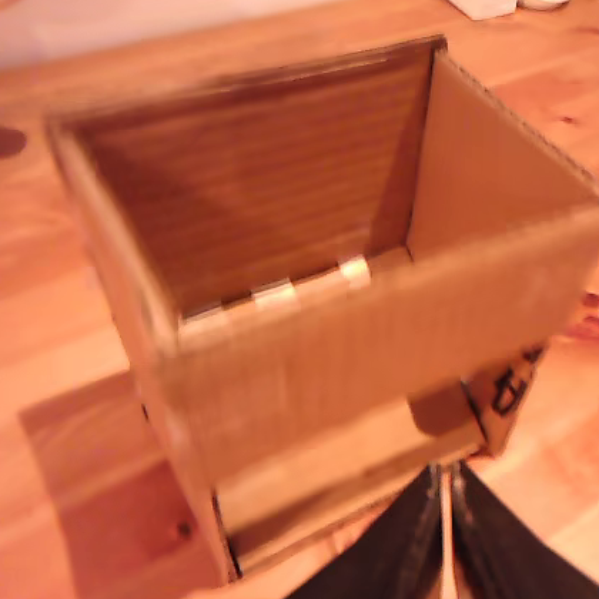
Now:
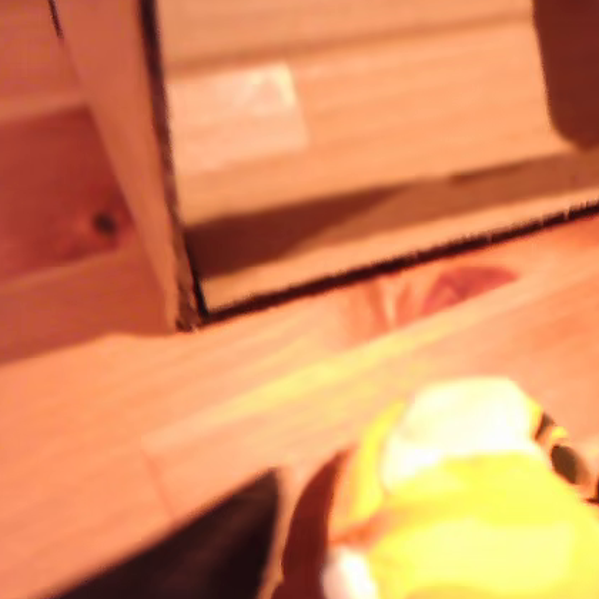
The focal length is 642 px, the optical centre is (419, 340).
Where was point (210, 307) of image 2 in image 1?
[242, 569]
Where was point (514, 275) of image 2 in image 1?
hidden
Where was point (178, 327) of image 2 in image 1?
[228, 582]
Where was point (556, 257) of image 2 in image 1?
hidden
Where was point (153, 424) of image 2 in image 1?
out of view
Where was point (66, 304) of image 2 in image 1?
[169, 580]
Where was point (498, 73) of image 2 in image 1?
[382, 408]
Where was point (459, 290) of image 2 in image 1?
hidden
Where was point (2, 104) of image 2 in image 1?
[122, 467]
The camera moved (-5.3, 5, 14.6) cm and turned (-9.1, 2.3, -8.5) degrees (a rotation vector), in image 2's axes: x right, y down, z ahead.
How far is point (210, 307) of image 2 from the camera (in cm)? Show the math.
Match in image 1: (242, 569)
Lens distortion: small
Corrected for the turn = (242, 569) rotated by (9.1, -2.3, 8.5) degrees = (198, 433)
Disparity in y = 433 - 307 = 126 px
Pixels from centre = 433 - 340 = 93 px
Depth = (focal length * move down - pixels from centre * move ahead) / disparity = (642 * 5 - 93 * 14.6) / 126 = (3210 - 1357.8) / 126 = 1852.2 / 126 = 14.7 cm
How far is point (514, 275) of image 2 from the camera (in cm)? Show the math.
Match in image 1: hidden, so can't triangulate
Depth by eye ~ 17.9 cm
